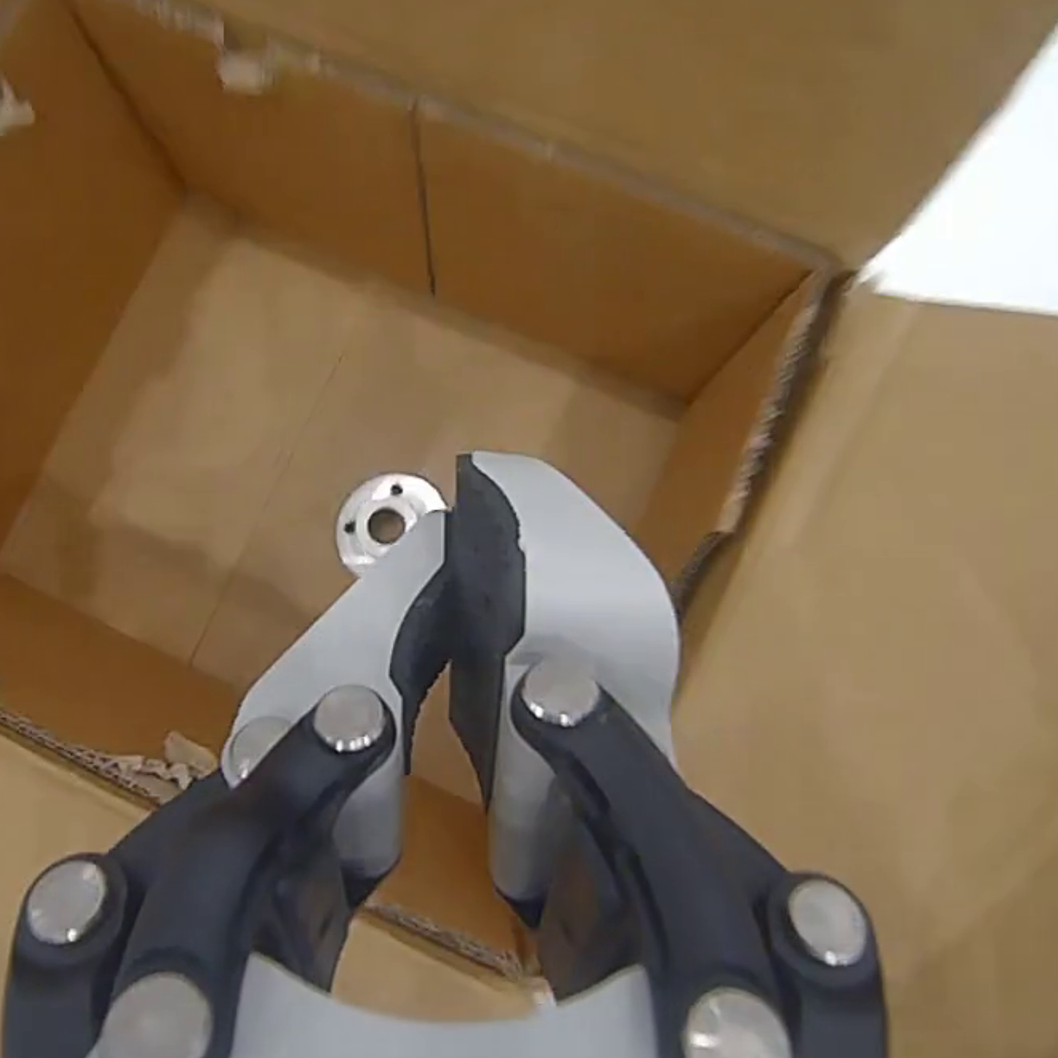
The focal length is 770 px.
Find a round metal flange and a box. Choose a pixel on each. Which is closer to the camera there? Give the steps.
Round metal flange: at (374, 518), depth ≈ 37.9 cm
Box: at (424, 85), depth ≈ 24.4 cm
Depths: 24.4 < 37.9
Closer to the camera: box
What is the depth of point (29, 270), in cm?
32.4
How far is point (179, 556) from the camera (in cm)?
38.2
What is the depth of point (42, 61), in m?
0.281
